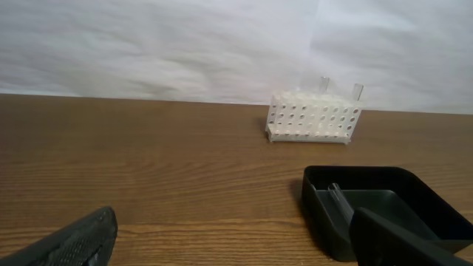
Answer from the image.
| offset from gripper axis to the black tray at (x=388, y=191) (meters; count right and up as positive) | [0.249, -0.182] |
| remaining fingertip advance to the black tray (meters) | 0.243 |
